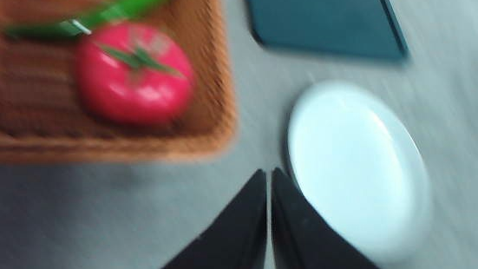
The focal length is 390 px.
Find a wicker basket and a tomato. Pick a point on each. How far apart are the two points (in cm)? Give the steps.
Wicker basket: pixel (38, 123), depth ≈ 28.8 cm
Tomato: pixel (134, 74), depth ≈ 27.1 cm
Offset across the image ≈ 8.3 cm
Depth offset = 28.8 − 27.1 = 1.7 cm
Total distance = √(offset across the image² + depth offset²) = √(8.3² + 1.7²) = 8.5 cm
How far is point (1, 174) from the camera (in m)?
0.27
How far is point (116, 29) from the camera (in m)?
0.28
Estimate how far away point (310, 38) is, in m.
0.50
